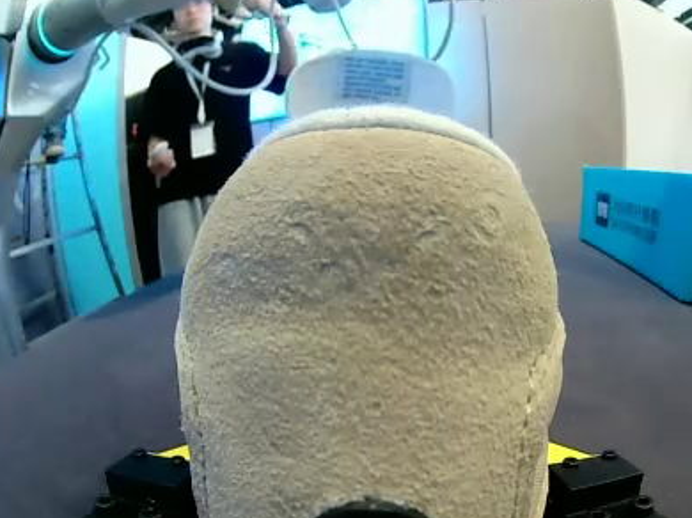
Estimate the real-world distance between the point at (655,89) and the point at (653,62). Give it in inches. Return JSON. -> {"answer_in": 5.7}
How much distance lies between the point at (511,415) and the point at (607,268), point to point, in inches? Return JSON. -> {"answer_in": 18.9}
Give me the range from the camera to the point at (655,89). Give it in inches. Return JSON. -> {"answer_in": 46.3}
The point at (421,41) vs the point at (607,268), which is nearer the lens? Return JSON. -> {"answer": "point at (607,268)"}
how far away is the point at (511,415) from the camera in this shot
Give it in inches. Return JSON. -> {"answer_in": 2.2}
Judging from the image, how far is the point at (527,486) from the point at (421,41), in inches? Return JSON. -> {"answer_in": 70.9}
